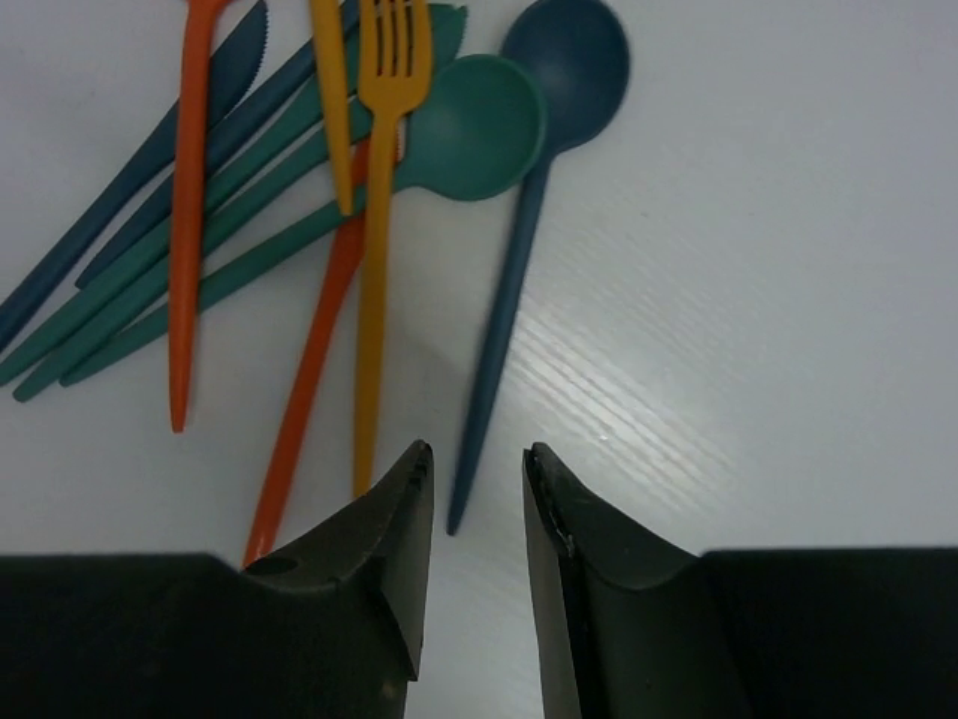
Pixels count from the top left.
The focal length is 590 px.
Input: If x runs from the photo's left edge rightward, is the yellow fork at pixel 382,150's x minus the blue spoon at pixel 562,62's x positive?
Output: No.
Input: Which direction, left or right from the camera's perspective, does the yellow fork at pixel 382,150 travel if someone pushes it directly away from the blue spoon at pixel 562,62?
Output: Left.
